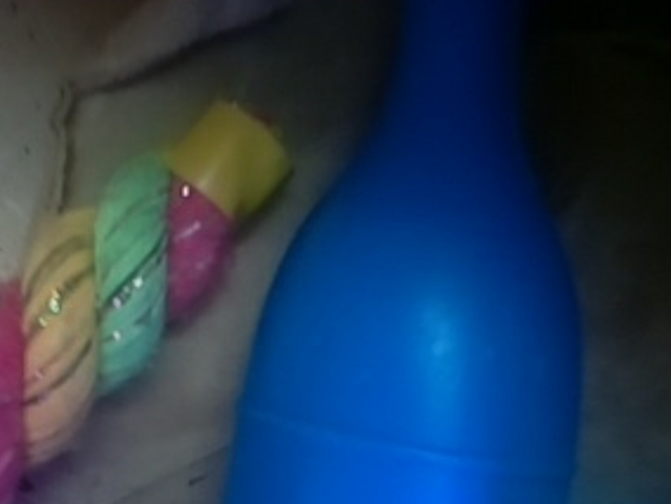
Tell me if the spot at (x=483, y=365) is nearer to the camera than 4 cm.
no
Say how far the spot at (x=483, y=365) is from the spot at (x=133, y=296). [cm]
roughly 3.6 cm
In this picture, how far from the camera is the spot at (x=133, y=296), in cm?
roughly 8.0 cm
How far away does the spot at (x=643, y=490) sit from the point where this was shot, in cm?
roughly 10.9 cm
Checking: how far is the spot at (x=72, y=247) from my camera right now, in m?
roughly 0.080 m
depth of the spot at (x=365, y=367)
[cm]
roughly 7.9 cm
